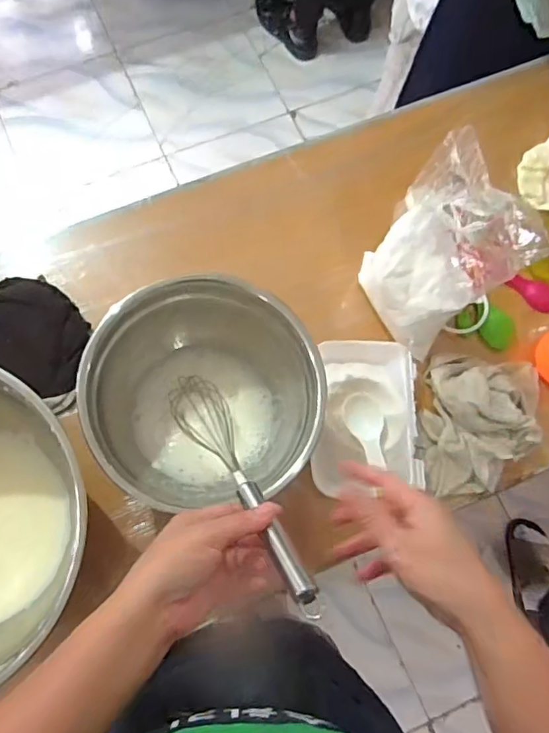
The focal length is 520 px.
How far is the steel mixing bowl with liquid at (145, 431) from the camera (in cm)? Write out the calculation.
Opposite edges: (76, 394), (325, 394)
True size ≈ 24.6 cm
Apparent size = 325 - 76 = 249 px
Distance from the camera = focal length × true size / apparent size = 520 × 24.6 / 249 = 51.4 cm
